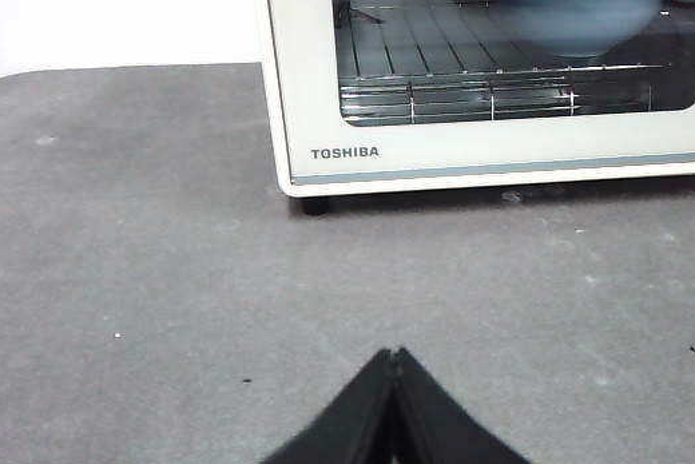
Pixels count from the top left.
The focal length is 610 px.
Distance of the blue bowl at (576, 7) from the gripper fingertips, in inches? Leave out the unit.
10.9

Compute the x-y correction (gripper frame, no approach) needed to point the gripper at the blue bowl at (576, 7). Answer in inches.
right: 3.9, up: 3.0

